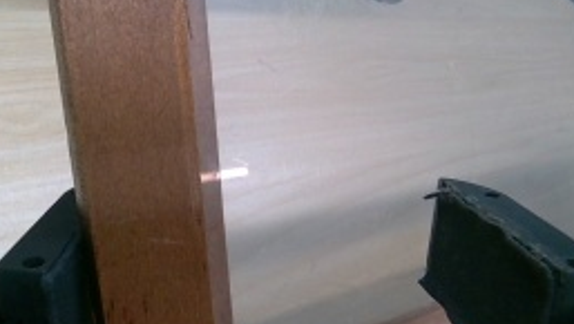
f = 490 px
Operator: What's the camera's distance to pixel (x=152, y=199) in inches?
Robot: 2.8 inches.
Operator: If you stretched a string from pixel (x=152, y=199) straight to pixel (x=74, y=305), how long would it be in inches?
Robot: 0.8 inches.
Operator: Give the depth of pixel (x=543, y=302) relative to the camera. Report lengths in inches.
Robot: 2.8 inches.
